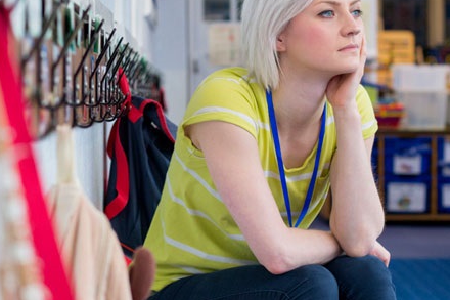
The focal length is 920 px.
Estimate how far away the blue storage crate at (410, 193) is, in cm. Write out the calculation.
Edges: (385, 195), (429, 195)
Actual size ≈ 32.3 cm
Size in pixels = 429 − 385 = 44 px
Depth = focal length × actual size / size in pixels = 920 × 32.3 / 44 = 675.4 cm
